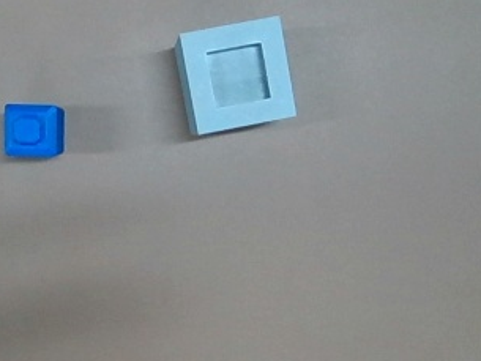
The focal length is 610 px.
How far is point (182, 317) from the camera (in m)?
0.632
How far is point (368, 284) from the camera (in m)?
0.643
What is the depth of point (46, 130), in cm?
53.3
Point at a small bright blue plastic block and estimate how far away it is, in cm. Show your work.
Position in the image: (33, 125)
Opposite edges: (3, 130), (63, 130)
Span in pixels = 63 − 3 = 60 px
Physical span ≈ 5.2 cm
Depth = focal length × physical span ÷ span in pixels = 610 × 5.2 ÷ 60 = 52.9 cm
